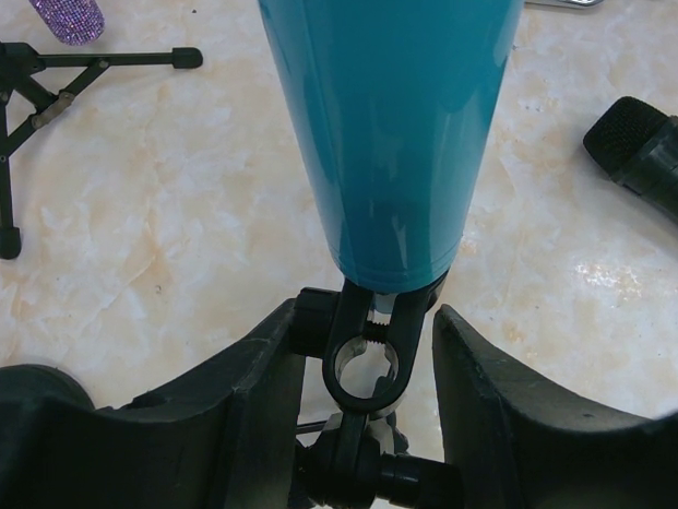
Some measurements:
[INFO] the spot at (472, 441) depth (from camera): 9.0 centimeters
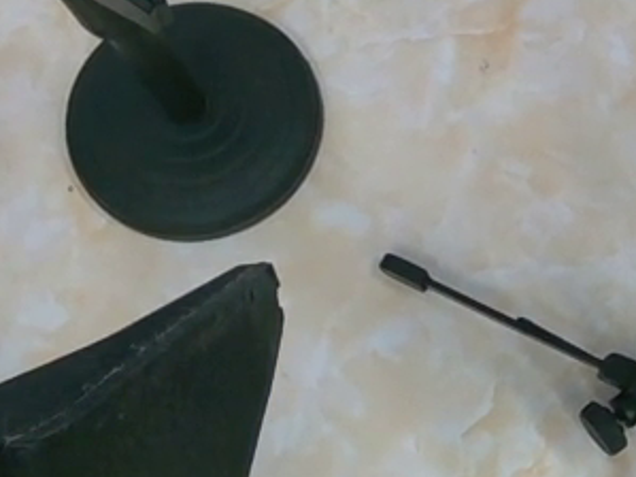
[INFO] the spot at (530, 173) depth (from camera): 41.0 centimeters
